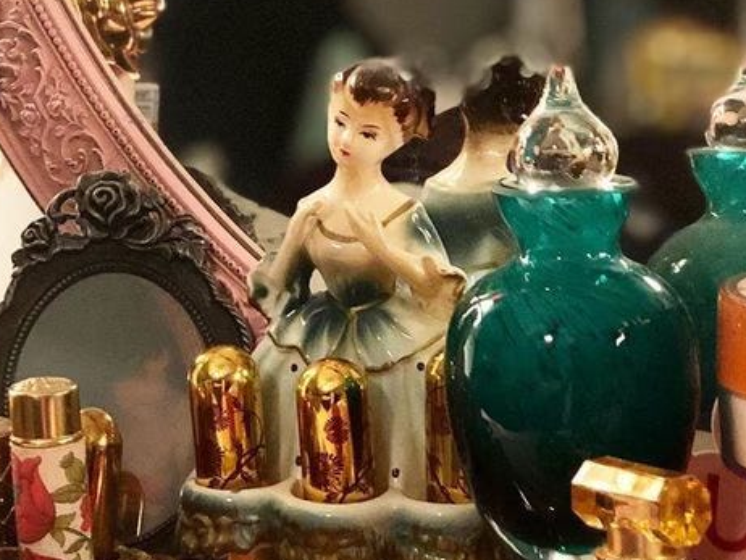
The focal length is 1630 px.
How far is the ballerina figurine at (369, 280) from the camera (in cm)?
66.5
